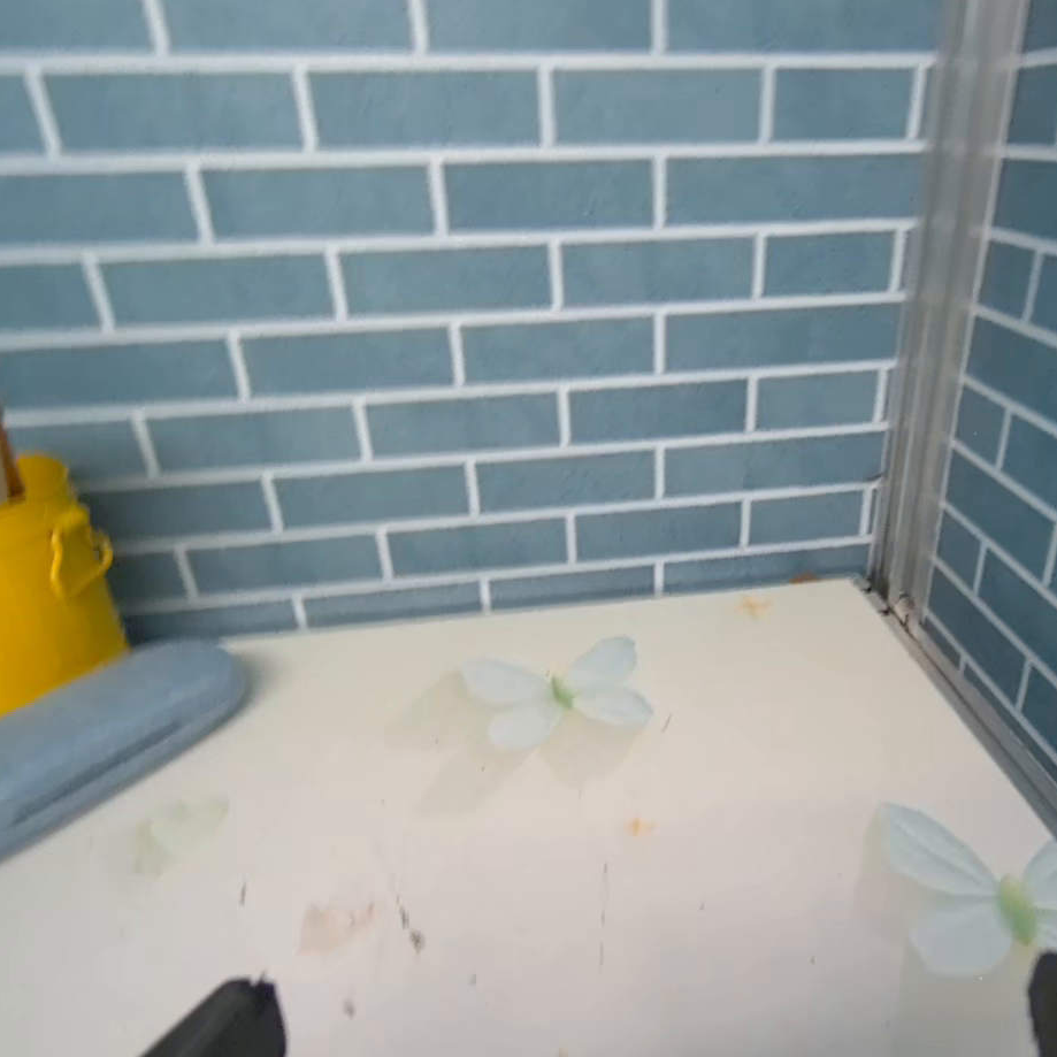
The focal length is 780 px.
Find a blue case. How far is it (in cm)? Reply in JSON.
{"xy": [50, 763], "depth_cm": 35.4}
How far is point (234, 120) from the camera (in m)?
0.41
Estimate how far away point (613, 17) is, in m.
0.42
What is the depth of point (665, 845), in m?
0.35
